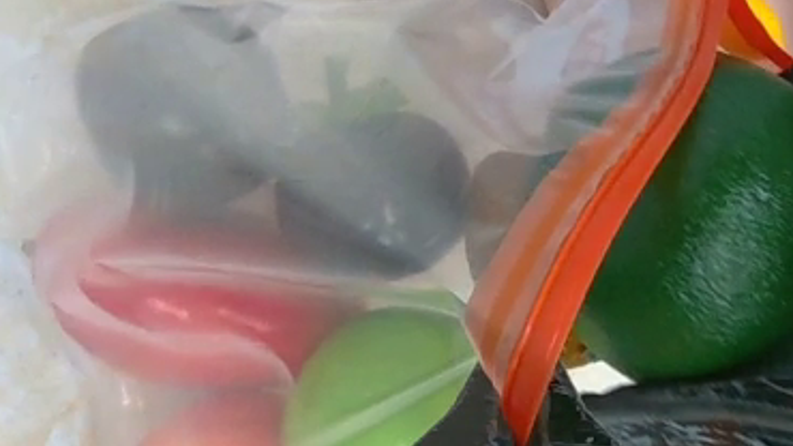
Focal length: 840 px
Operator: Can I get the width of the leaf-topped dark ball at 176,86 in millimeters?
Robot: 77mm
